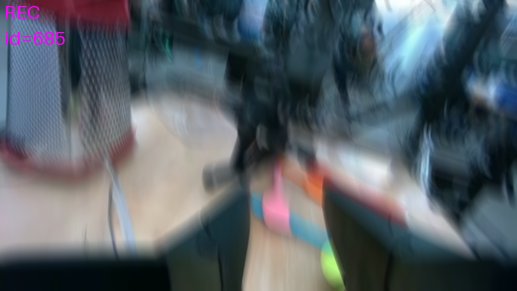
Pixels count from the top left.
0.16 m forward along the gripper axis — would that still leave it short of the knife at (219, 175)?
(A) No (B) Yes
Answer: B
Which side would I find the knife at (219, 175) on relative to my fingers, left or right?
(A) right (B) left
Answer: B
